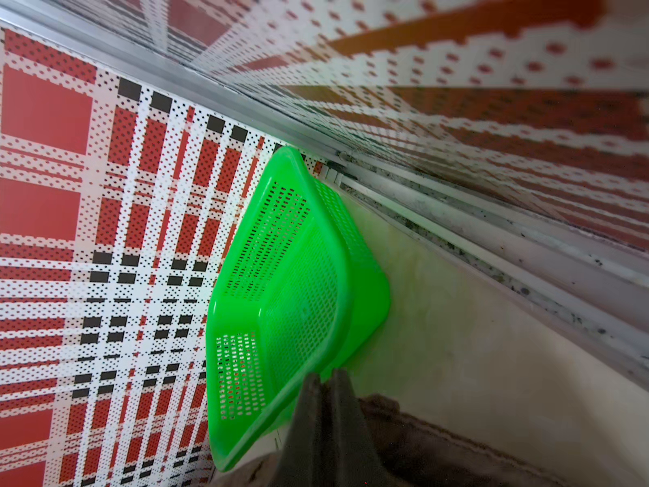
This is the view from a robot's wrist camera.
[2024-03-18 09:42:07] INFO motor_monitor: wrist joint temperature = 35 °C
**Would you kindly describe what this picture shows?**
A bright green basket with holes sits tilted between red, white and black checked surfaces, with dark gripper fingers at the bottom edge.

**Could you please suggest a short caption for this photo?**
Green basket beside checked panels

**How far is the green plastic basket near (290, 295) from me, looking through this camera, in millimeters? Digits only.**
464

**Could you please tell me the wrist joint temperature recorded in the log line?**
The recorded wrist joint temperature is 35 °C.

**So how far away from us is the spot at (617, 313) in this picture, in millimeters? Digits only.**
176

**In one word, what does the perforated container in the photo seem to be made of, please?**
Plastic

**Would the spot at (113, 123) be more than 200 mm from the camera in this shot? (Y/N)**
Y

